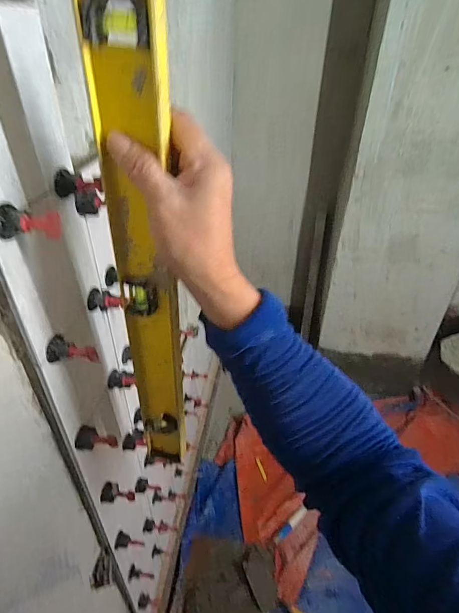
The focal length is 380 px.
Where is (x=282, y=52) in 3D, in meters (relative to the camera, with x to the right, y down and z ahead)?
(0.214, -1.019, 1.534)

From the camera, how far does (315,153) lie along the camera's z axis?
1.68m

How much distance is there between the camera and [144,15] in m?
0.23

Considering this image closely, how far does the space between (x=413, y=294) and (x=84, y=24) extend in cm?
171.8

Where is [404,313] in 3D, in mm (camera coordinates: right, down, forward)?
(805, 31, 1761)

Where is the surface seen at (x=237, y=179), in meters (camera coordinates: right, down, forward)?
(0.038, -0.626, 1.882)

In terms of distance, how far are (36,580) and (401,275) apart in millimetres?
1594

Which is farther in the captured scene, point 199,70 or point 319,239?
point 319,239

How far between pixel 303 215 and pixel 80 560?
1605 mm

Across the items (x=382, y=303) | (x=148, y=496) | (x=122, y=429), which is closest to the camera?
(x=122, y=429)

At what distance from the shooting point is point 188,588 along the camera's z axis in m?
1.28

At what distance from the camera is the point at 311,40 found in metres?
1.47

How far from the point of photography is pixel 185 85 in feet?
2.84

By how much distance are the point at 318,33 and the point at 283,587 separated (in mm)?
2019

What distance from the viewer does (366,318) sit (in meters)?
1.79

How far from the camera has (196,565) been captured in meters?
1.36

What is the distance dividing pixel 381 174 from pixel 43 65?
1.27 metres

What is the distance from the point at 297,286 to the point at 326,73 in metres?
0.96

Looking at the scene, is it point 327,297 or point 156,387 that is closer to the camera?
point 156,387

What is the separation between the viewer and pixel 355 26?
141.5 centimetres

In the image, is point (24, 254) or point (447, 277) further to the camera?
point (447, 277)

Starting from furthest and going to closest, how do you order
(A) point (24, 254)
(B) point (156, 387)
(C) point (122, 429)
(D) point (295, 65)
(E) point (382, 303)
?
(E) point (382, 303), (D) point (295, 65), (C) point (122, 429), (B) point (156, 387), (A) point (24, 254)

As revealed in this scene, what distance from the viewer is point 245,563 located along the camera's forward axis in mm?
1351
